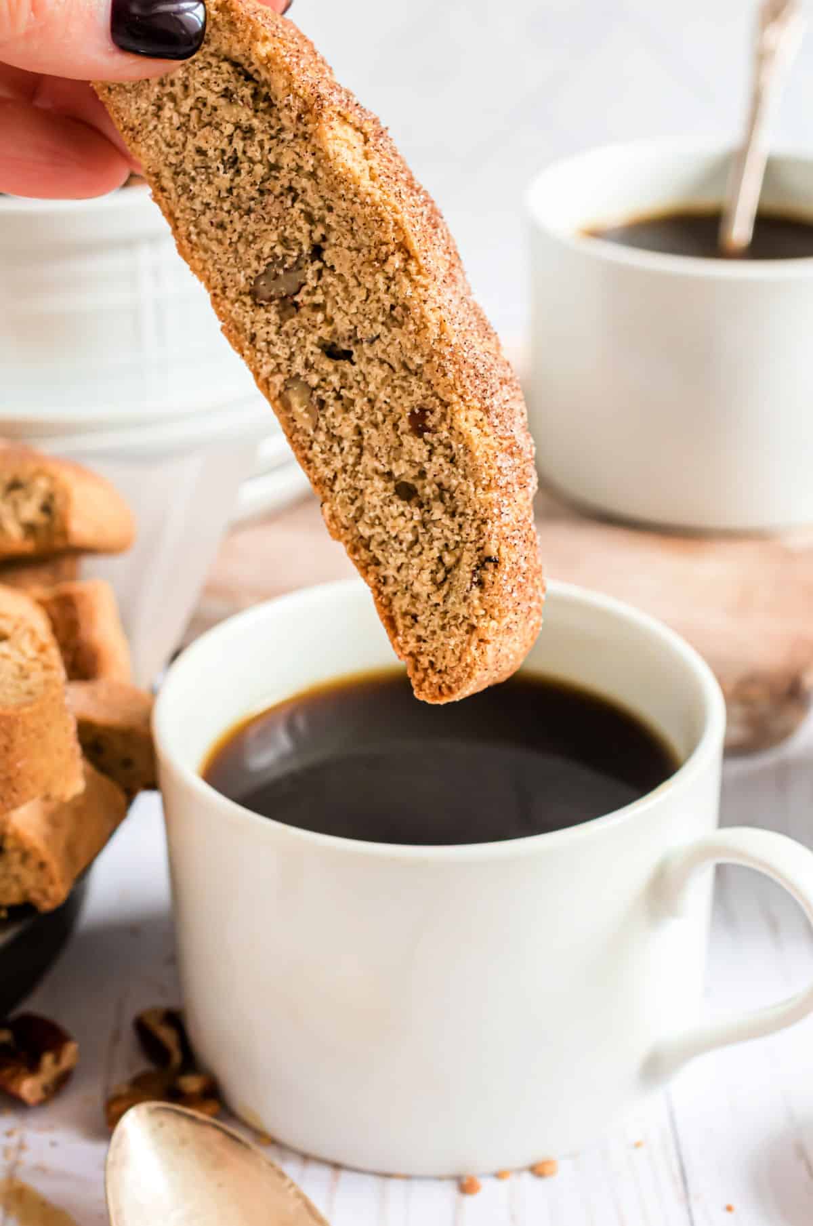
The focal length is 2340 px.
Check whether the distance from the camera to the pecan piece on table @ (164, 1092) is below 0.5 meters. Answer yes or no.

yes

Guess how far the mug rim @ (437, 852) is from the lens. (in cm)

33.0 centimeters or so.

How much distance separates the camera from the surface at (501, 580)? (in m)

The surface at (501, 580) sits about 0.307 meters away.

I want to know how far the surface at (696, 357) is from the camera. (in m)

Roughly 0.472 meters from the viewpoint.

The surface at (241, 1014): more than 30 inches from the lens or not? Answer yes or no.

no

